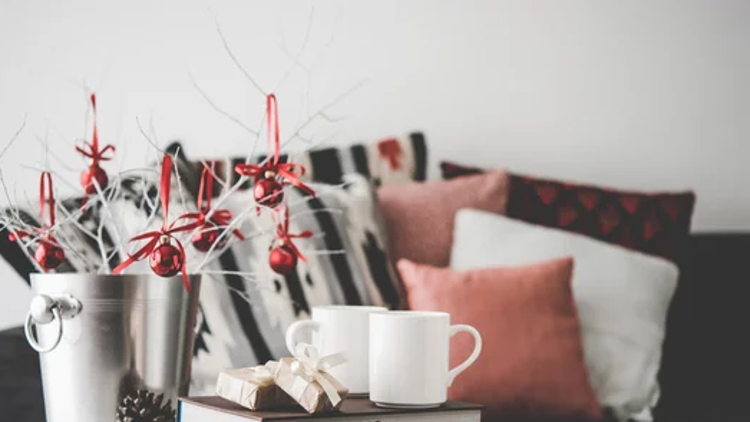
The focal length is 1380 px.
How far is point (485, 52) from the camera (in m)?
2.62
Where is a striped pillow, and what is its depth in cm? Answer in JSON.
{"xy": [267, 294], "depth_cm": 206.9}
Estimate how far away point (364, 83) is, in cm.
260.0
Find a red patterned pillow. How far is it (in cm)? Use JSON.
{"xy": [598, 211], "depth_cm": 235.4}
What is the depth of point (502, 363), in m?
2.02
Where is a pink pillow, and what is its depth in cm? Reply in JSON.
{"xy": [512, 338], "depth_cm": 203.4}
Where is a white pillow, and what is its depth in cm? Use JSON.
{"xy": [598, 299], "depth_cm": 216.7}
